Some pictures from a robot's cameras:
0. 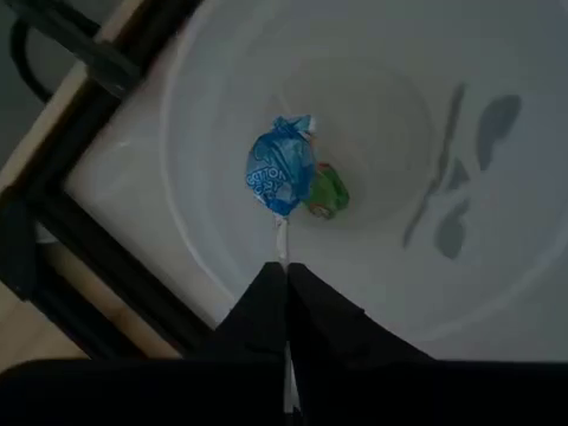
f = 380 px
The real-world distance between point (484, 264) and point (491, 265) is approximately 4mm.
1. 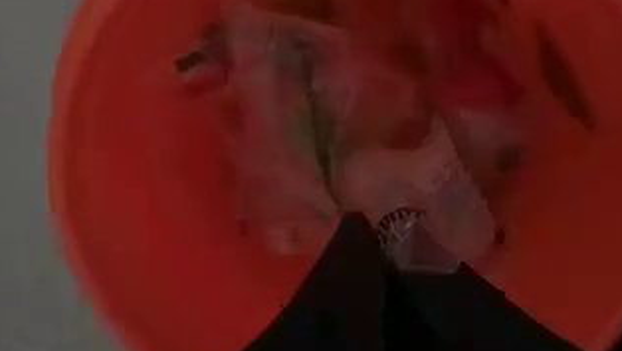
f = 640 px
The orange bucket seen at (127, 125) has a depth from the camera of 176mm.
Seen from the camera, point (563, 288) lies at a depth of 169mm.
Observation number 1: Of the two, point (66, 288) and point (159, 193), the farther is point (66, 288).
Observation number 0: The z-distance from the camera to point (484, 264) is 251mm.
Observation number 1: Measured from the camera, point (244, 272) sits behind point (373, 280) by 125mm.
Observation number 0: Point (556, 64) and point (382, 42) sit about 98mm from each other.
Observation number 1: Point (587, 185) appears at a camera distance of 172mm.
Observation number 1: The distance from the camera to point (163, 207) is 190mm.
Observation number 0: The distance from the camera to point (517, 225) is 245mm.
